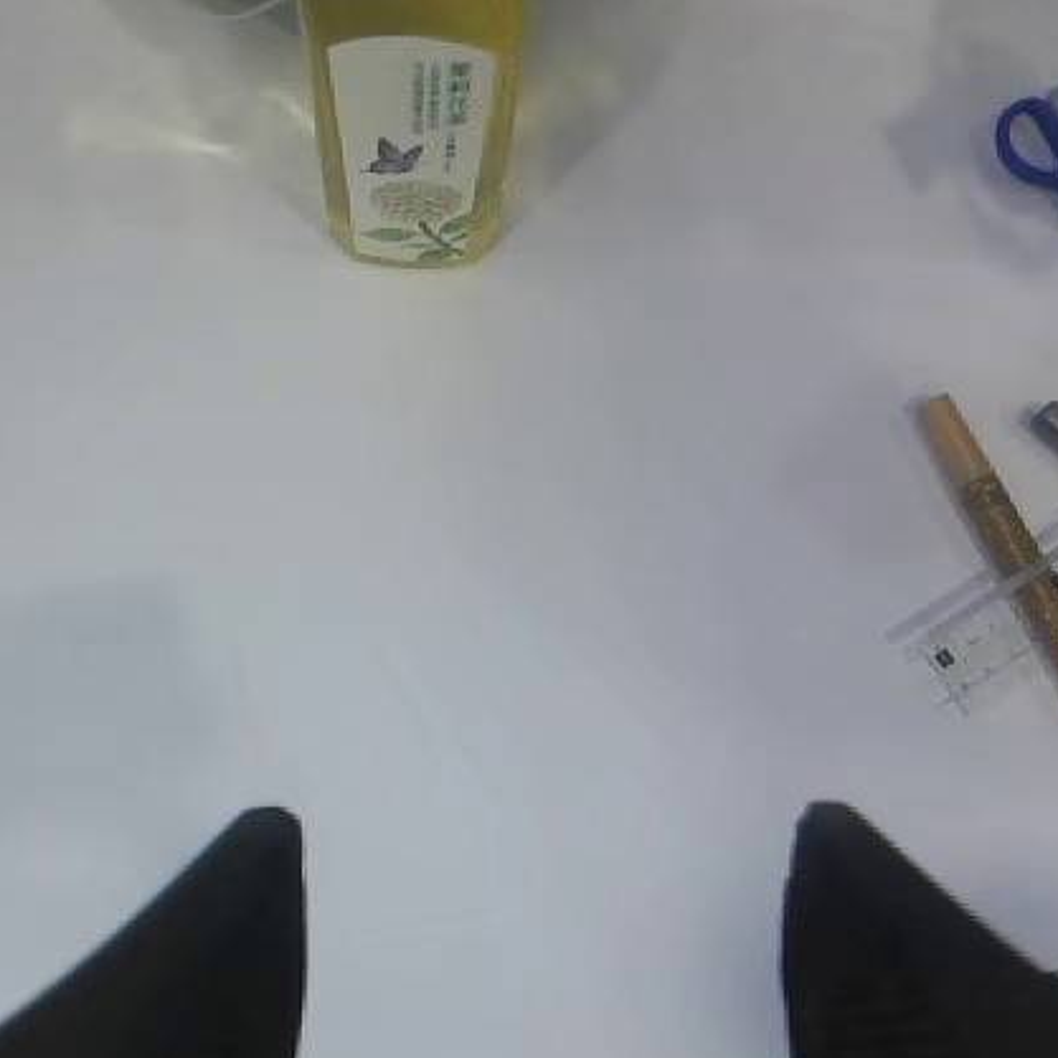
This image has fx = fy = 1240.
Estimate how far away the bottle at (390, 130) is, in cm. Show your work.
Actual span ≈ 5.5 cm
Opposite edges: (318, 130), (511, 130)
Apparent span = 511 - 318 = 193 px
Distance from the camera = focal length * actual span / apparent span = 1240 * 5.5 / 193 = 35.3 cm
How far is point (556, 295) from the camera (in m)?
0.439
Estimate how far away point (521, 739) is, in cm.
40.1
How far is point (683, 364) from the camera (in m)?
0.437
